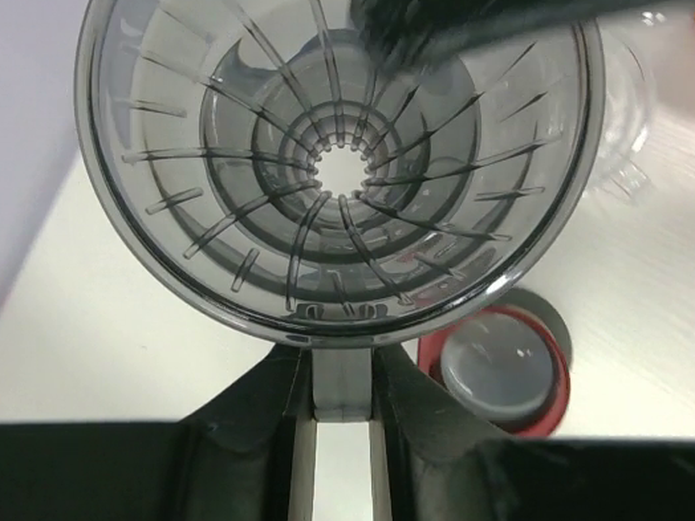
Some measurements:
Operator: The spot at pixel column 669, row 390: less than 82 cm from camera?
Robot: Yes
Operator: what depth is the spot at pixel column 348, row 403 at
Answer in cm.
Robot: Around 10.8 cm.
Operator: how far the spot at pixel column 348, row 403 from the spot at pixel column 139, row 361
Answer in cm.
Robot: About 41.7 cm.
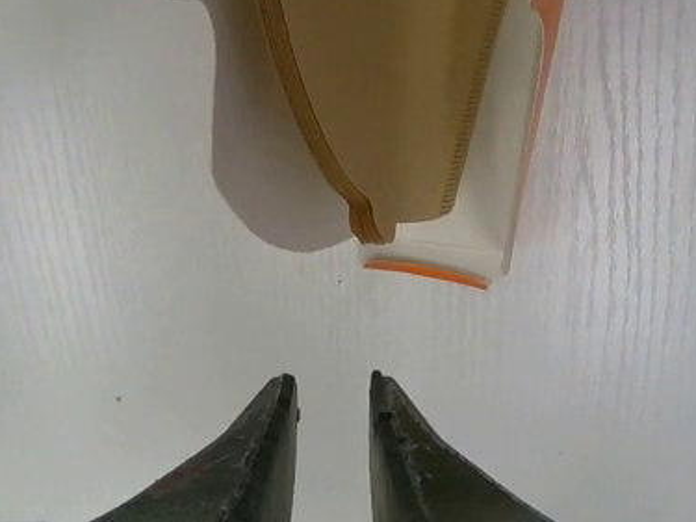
Operator: The spot at pixel column 470, row 443: less than 46 cm from camera?
Robot: Yes
Operator: what depth is the spot at pixel column 615, row 272 at
Answer in cm.
Robot: Around 24.6 cm.
Operator: how far the spot at pixel column 451, row 426 from the spot at pixel column 470, row 443
Answer in cm.
Robot: About 1.0 cm.
